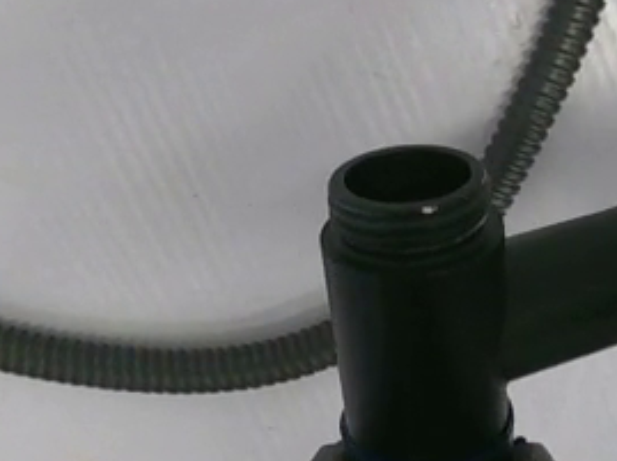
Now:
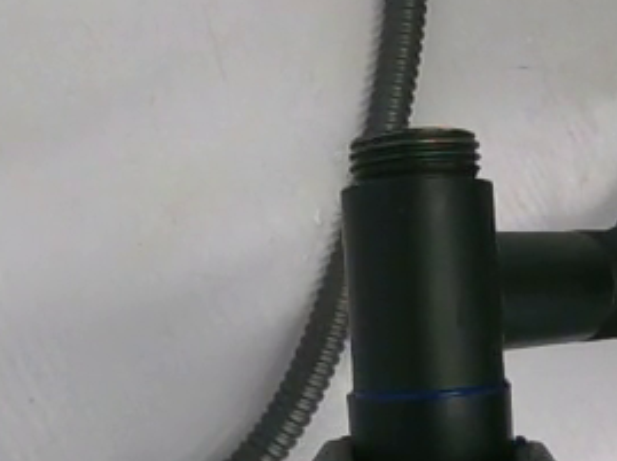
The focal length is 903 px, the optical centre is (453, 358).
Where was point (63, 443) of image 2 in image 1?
[217, 242]
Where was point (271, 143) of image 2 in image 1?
out of view
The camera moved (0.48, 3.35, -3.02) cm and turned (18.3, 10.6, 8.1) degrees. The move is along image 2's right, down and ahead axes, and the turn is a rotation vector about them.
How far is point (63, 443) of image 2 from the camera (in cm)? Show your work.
In image 1: (217, 242)
Lens distortion: small
With the camera's turn undone = (217, 242) rotated by (-18.3, -10.6, -8.1) degrees = (26, 586)
Disparity in y = 586 - 443 = 143 px
Pixels from centre = 586 - 358 = 228 px
Depth = (focal length · move down - pixels from centre · move ahead) / disparity = (903 · 3.35 - 228 · (-3.02)) / 143 = (3025.05 - (-688.56)) / 143 = 3713.61 / 143 = 26.0 cm
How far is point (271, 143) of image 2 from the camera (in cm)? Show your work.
In image 1: out of view, so can't triangulate
Estimated depth ≈ 27.5 cm
